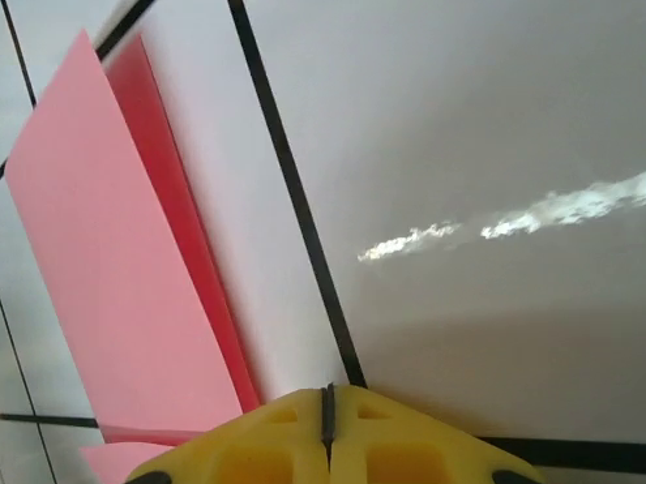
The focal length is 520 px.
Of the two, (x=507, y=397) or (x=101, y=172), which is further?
(x=101, y=172)

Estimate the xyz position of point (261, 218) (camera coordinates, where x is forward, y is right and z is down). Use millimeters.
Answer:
(101, -12, -5)

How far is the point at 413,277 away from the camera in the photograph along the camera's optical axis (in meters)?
0.08

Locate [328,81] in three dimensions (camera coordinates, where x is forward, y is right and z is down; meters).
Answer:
(0.083, 0.001, -0.026)

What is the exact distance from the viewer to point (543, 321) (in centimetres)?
6.9

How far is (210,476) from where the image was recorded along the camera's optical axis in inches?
2.62

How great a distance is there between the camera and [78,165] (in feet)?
0.46

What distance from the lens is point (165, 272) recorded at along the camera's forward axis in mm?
125

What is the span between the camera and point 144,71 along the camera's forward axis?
11.6 cm

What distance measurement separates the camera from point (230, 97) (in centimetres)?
10.0

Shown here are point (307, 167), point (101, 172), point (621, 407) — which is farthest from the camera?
point (101, 172)

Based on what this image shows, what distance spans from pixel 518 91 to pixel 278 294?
0.06m

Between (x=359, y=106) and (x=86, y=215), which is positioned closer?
(x=359, y=106)

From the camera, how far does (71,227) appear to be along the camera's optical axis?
15.4cm

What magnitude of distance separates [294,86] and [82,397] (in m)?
0.15

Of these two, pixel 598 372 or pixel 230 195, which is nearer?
pixel 598 372

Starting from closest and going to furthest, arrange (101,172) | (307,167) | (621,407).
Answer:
1. (621,407)
2. (307,167)
3. (101,172)

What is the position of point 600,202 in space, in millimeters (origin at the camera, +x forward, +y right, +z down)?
(61, 33, -5)

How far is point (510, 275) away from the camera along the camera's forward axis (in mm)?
70

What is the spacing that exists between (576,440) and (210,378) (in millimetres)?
80

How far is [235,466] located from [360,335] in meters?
0.03

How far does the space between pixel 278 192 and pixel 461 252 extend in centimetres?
3.7
